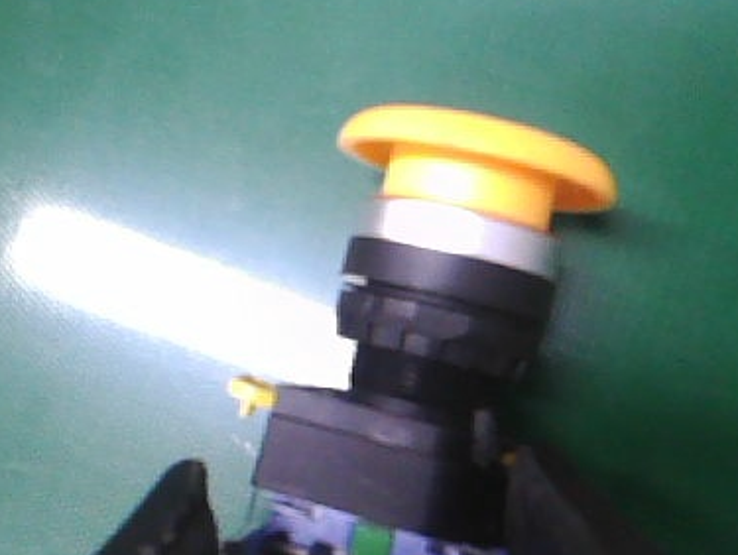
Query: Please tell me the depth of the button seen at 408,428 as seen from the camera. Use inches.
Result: 4.3 inches.
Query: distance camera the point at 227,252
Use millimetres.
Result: 157 millimetres.
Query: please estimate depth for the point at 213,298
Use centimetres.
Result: 15.6 centimetres.
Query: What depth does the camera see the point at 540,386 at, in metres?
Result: 0.148 metres.
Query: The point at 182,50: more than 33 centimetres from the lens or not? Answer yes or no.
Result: No.
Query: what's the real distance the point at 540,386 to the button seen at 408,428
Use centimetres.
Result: 4.4 centimetres.
